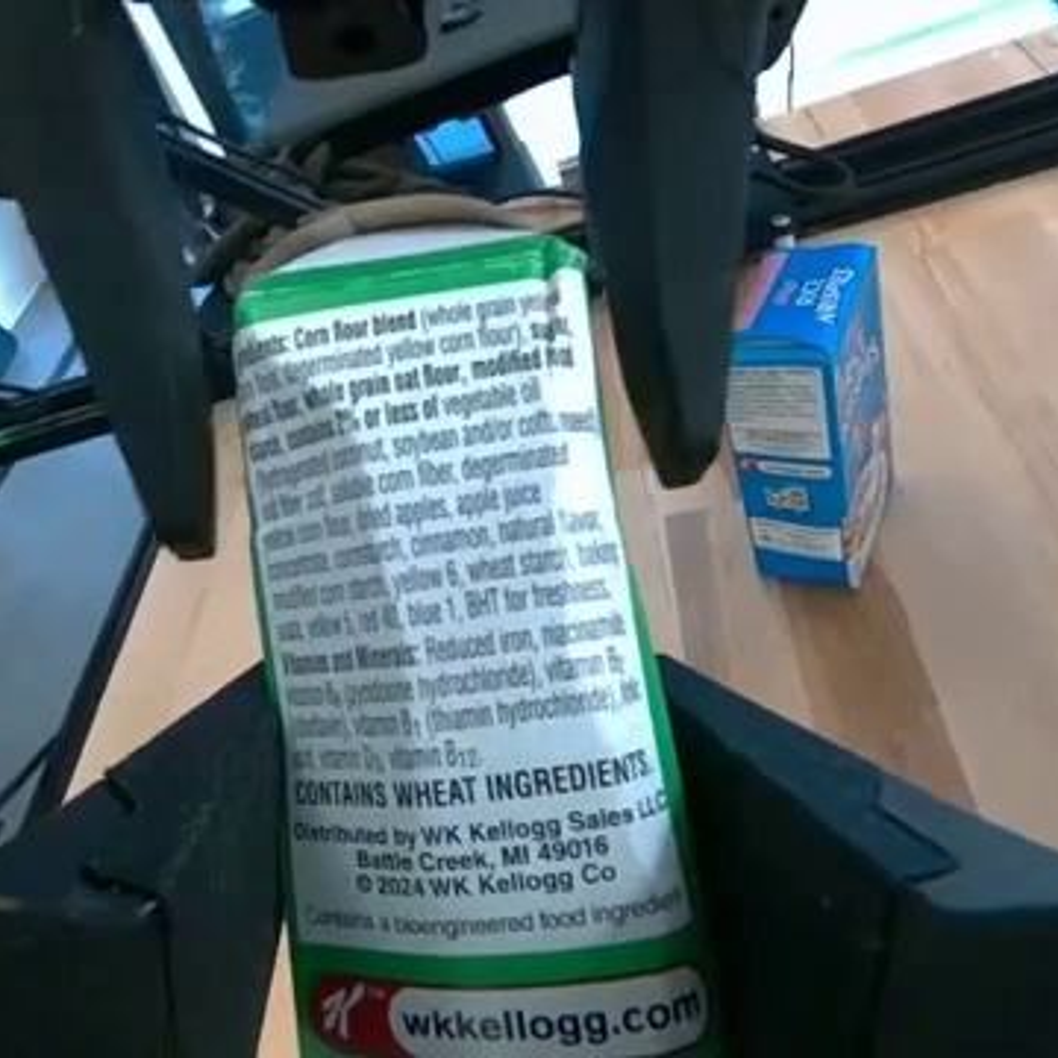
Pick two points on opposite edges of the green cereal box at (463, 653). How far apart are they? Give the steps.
Physical size ~ 3.4 cm
Endpoints: (270, 672), (647, 636)
Size in pixels = sqrt((647 - 270)**2 + (672 - 636)**2) = 379 px
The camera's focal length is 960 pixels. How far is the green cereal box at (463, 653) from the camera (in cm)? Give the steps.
Depth = focal length * physical size / size in pixels = 960 * 3.4 / 379 = 8.6 cm
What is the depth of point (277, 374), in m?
0.087
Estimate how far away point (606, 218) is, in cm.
11.0
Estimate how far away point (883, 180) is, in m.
0.589
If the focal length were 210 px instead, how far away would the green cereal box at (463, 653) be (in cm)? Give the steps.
Depth = focal length * physical size / size in pixels = 210 * 3.4 / 379 = 1.9 cm
